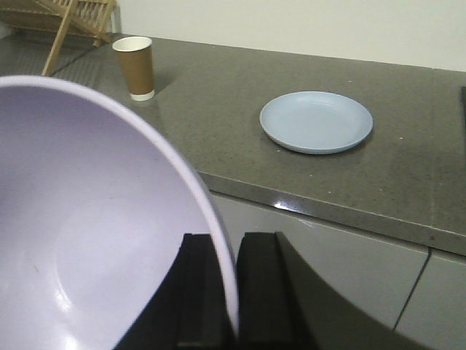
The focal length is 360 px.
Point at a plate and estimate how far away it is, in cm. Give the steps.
Pixel: (308, 122)
Edge pixels: (261, 122), (372, 122)
Size in pixels = 372 - 261 = 111 px
Actual size ≈ 22.2 cm
Depth = focal length · actual size / size in pixels = 360 · 22.2 / 111 = 72.0 cm
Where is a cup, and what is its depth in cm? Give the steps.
Pixel: (133, 50)
Edge pixels: (131, 36), (134, 100)
Size in pixels = √((134 - 131)² + (100 - 36)²) = 64 px
Actual size ≈ 14.8 cm
Depth = focal length · actual size / size in pixels = 360 · 14.8 / 64 = 83.2 cm
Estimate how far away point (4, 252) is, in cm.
15.7
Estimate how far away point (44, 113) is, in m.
0.127
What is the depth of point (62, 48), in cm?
119.7
